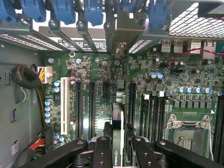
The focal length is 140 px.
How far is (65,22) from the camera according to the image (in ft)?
0.310

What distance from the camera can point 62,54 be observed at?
20.7 cm

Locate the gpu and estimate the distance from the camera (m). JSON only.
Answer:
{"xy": [118, 129], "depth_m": 0.135}

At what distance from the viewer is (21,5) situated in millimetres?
86

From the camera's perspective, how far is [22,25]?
99 mm

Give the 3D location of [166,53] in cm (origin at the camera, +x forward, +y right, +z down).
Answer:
(20.8, 8.3, -4.8)

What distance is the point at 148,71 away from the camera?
21.3 cm

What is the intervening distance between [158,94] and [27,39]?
174mm

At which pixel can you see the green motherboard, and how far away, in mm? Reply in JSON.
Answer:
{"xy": [105, 73], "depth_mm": 212}

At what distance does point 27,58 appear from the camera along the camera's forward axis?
176mm

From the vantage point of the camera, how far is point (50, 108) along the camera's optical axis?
211 millimetres

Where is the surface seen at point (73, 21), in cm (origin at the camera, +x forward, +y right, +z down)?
(9.5, -2.6, -4.4)

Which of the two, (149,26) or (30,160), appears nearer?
(149,26)

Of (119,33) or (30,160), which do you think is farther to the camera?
(30,160)

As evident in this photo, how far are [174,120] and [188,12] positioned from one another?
16.5 centimetres

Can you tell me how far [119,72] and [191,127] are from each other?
0.147m

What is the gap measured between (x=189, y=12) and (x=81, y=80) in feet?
0.519

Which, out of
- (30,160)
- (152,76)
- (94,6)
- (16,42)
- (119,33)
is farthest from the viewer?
(152,76)

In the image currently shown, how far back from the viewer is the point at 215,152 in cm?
22.5
